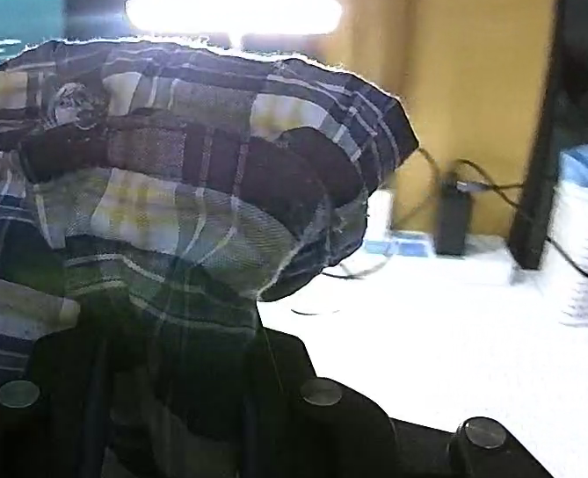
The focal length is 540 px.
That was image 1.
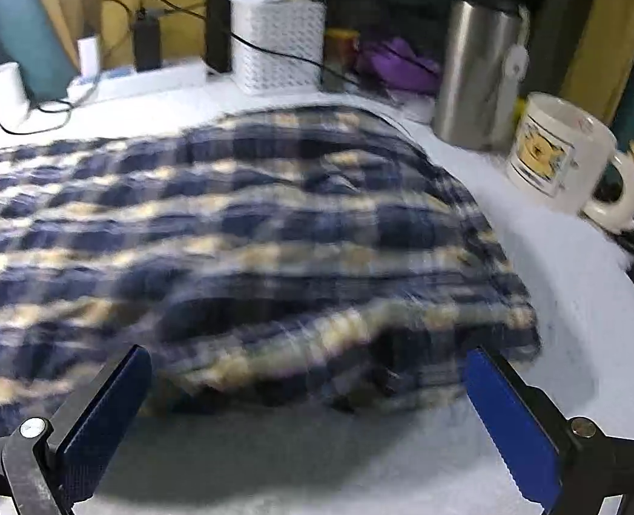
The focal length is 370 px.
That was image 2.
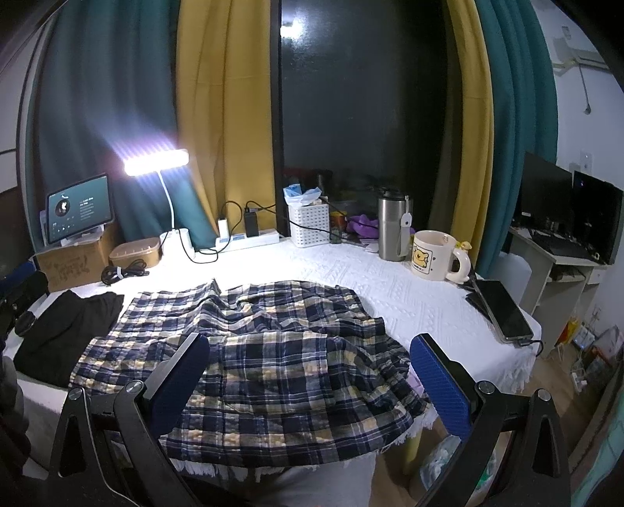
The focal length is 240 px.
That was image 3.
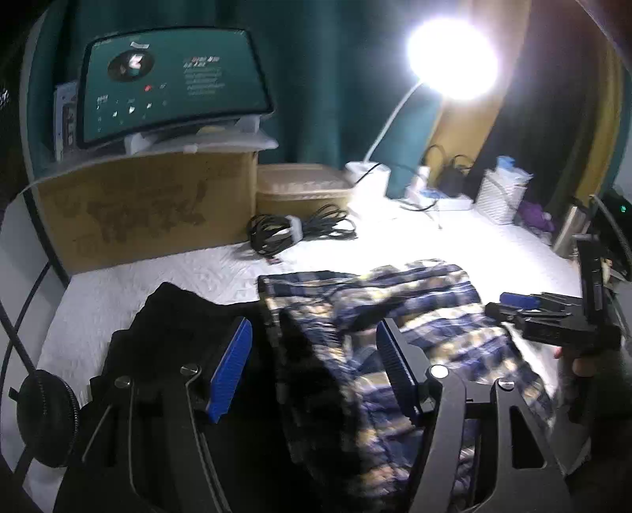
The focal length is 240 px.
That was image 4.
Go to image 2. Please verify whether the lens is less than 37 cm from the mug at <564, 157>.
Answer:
Yes
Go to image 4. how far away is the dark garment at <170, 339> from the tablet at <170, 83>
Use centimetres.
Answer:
26.4 cm
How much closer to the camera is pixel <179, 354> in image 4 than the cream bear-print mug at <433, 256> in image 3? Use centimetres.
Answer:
29.0 cm
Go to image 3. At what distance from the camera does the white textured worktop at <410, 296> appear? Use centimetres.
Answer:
42.4 cm
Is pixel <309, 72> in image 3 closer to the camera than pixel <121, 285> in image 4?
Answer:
No
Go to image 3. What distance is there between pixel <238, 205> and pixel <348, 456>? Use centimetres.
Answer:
66.8 cm
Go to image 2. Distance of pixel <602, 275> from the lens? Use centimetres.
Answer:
23.3 cm
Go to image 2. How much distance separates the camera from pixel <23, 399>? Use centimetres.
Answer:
11.8 cm
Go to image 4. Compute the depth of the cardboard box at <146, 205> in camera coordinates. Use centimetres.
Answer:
20.8 cm
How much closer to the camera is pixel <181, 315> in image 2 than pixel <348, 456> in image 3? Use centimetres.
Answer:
4.9 cm
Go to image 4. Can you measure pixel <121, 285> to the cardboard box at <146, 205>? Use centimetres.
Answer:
9.6 cm
